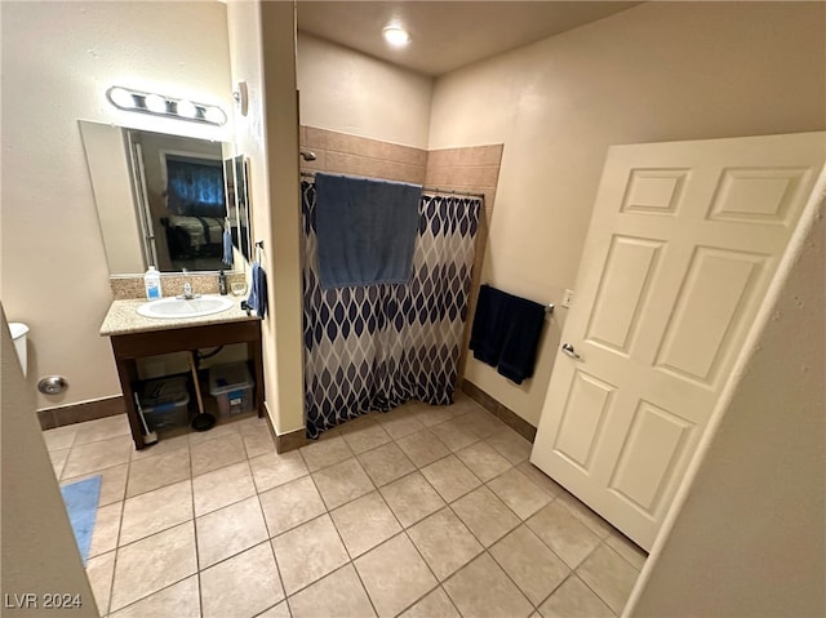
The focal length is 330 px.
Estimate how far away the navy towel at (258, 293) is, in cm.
189.1
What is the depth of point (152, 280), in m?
2.113
